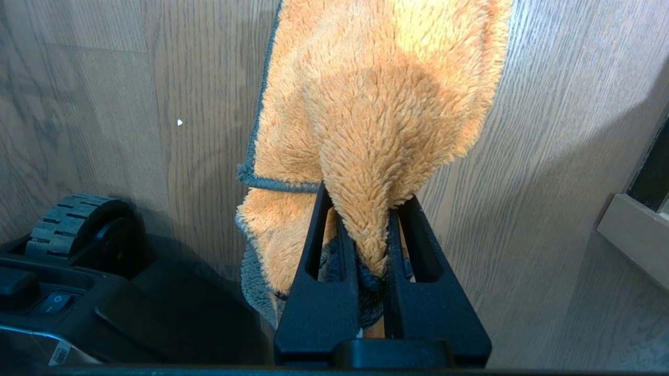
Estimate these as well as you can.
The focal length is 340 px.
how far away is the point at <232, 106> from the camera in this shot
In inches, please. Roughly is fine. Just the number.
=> 17
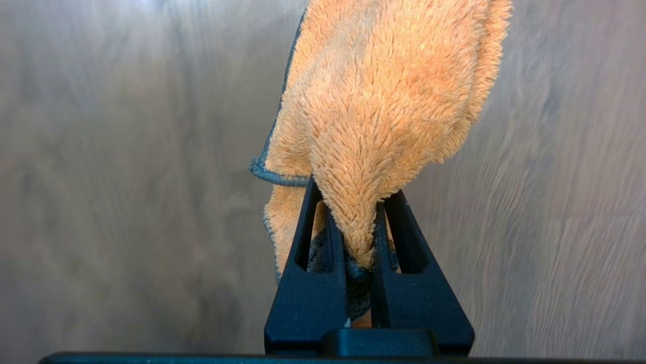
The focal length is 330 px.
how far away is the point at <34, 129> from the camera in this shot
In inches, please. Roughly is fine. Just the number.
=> 14
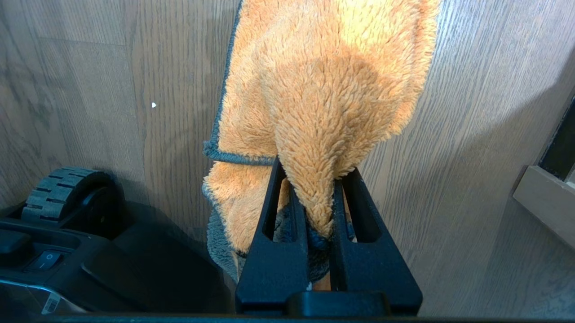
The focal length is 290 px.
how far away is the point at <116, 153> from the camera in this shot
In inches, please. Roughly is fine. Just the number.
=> 19
